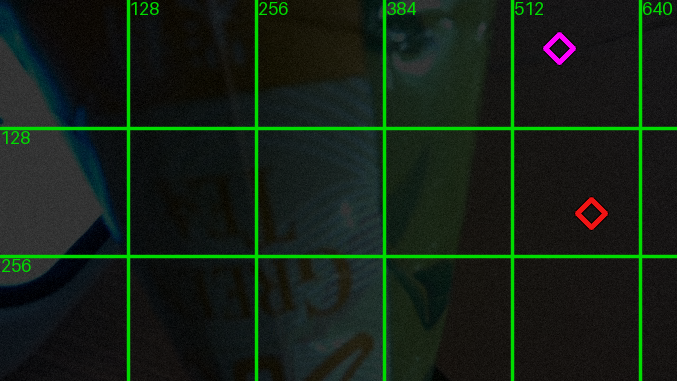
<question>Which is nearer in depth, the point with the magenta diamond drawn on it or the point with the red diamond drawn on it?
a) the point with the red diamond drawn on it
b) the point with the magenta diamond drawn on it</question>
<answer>b) the point with the magenta diamond drawn on it</answer>
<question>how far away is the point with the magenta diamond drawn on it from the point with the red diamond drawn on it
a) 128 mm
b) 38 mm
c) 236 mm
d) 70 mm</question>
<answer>a) 128 mm</answer>
